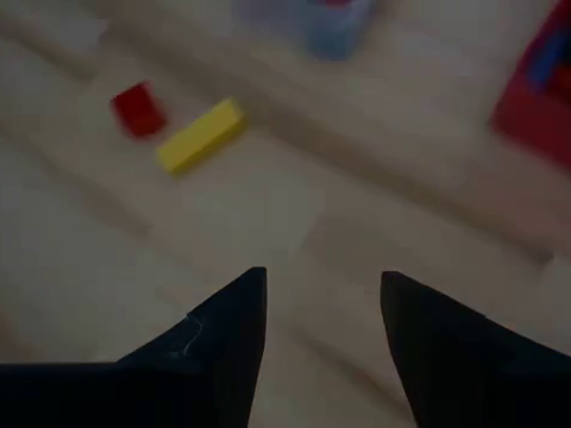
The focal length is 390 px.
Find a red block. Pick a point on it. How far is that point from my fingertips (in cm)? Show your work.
Where the fingertips would meet: pixel (329, 282), depth ≈ 10.9 cm
Red block: pixel (140, 113), depth ≈ 30.8 cm
Forward = object depth - fingertip depth = 30.8 - 10.9 = 19.9 cm
Right of the fingertips ≈ -13.1 cm
Down from the fingertips ≈ -10.1 cm
Straight-line distance = √(forward² + right² + down²) = √(19.9² + (-13.1)² + (-10.1)²) = 25.9 cm
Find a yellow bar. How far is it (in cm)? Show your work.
Position in the image: (218, 126)
Edges: (163, 165), (240, 110)
Size in pixels = √((240 - 163)² + (165 - 110)²) = 95 px
Real size ≈ 7.5 cm
Depth = focal length × real size / size in pixels = 390 × 7.5 / 95 = 30.8 cm
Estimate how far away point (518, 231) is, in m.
0.272
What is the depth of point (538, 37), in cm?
25.7
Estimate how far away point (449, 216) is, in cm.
28.0
